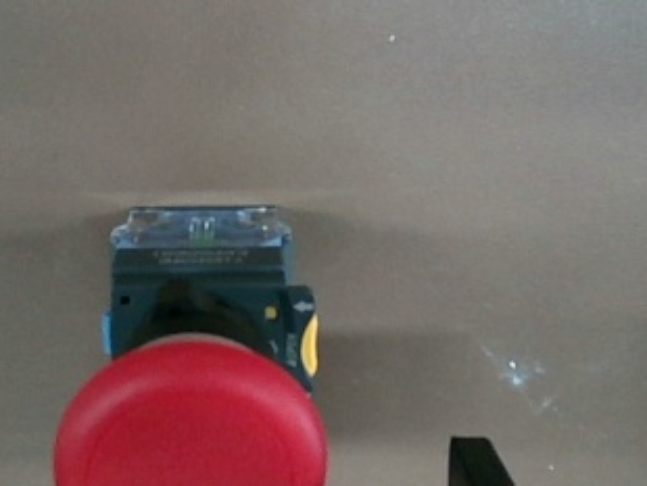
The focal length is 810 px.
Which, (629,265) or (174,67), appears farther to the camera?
(629,265)

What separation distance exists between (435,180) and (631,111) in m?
0.046

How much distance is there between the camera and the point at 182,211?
178 millimetres

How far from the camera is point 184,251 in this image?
0.157m

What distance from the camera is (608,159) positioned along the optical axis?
0.613 feet

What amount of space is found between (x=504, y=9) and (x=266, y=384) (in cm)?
10.1

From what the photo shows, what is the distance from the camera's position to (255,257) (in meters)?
0.156

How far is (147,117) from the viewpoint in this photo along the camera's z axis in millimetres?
172

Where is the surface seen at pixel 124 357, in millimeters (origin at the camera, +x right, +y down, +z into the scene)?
(-28, 16, 115)

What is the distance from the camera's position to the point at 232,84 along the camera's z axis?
0.171 metres

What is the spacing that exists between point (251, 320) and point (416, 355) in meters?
0.068

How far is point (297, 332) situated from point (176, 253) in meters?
0.028

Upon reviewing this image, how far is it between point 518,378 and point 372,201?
60 mm

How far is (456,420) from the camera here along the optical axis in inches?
8.19

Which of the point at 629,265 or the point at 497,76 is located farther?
the point at 629,265

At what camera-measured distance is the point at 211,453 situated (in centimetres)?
11.5

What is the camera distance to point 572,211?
191 mm

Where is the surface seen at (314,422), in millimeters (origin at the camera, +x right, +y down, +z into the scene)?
(-2, 25, 119)

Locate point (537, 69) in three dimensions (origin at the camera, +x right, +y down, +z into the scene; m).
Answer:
(0.047, -0.038, 0.177)
